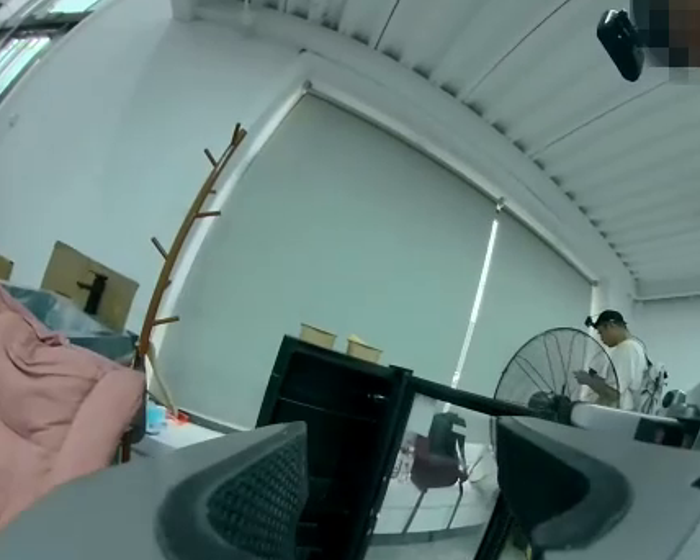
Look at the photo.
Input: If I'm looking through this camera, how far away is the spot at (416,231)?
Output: About 157.6 cm
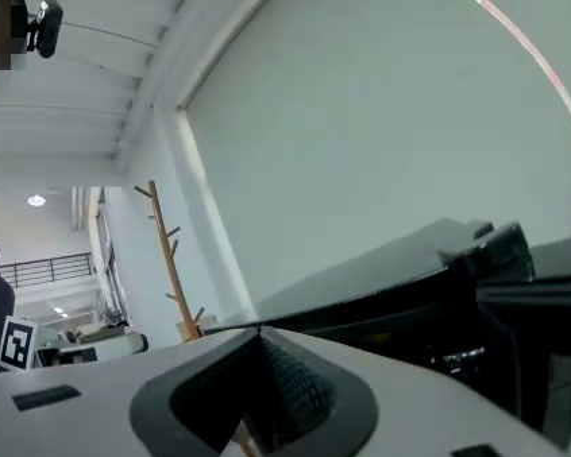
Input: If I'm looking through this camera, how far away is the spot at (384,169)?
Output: About 74.0 cm
